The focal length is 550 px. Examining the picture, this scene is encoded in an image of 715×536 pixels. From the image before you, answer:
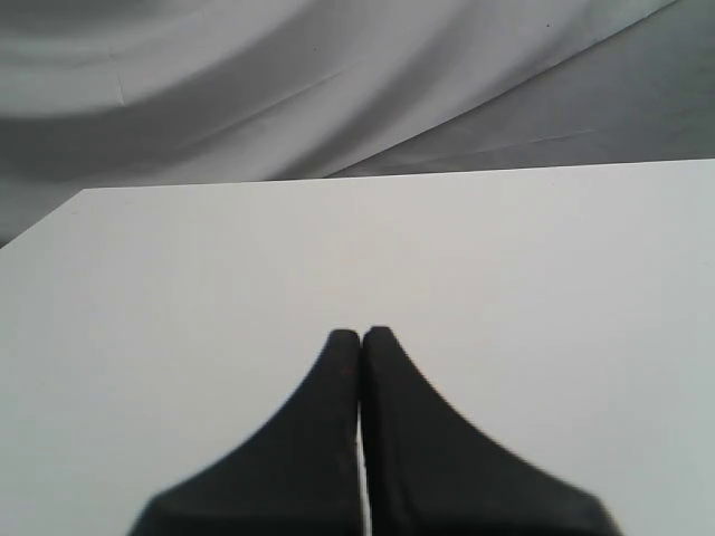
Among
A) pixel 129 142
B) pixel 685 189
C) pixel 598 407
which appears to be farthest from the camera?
pixel 129 142

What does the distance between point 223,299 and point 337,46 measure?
0.794m

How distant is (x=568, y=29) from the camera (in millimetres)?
1109

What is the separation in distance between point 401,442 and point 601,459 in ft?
0.983

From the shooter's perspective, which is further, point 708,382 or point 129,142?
point 129,142

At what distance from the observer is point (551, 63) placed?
115.4 centimetres

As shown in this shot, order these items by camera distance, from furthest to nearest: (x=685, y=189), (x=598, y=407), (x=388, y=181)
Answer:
(x=388, y=181)
(x=685, y=189)
(x=598, y=407)

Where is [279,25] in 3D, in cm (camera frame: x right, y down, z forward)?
(-15.3, -44.4, 112.5)

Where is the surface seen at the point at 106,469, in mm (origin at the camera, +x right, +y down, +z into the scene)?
(-163, 149, 365)

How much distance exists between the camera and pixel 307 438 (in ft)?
0.241

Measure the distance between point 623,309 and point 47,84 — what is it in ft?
4.116

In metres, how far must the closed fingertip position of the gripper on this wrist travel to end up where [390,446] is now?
0.047

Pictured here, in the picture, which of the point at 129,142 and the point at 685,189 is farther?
the point at 129,142

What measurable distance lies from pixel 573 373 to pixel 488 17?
91.2 cm

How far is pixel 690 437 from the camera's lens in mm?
323

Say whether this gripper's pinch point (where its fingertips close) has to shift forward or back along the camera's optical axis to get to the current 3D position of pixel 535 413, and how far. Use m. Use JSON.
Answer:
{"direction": "forward", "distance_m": 0.236}

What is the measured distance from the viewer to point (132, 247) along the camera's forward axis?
63.5 cm

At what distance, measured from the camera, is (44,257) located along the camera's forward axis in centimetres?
64.3

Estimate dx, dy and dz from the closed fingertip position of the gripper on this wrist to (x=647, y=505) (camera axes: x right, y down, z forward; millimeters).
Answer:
(152, 106, 173)

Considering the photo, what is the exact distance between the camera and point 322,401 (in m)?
0.085

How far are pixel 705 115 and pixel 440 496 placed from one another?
135.1 centimetres

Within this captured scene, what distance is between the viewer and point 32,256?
64.9cm

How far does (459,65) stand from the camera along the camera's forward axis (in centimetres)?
117.3

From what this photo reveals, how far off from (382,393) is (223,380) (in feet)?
1.187

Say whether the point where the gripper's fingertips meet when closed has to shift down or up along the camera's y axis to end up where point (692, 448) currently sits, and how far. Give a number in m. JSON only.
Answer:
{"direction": "down", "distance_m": 0.085}

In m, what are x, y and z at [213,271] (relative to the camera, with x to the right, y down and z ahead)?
(-0.145, 0.030, 0.566)

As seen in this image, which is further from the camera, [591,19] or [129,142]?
[129,142]
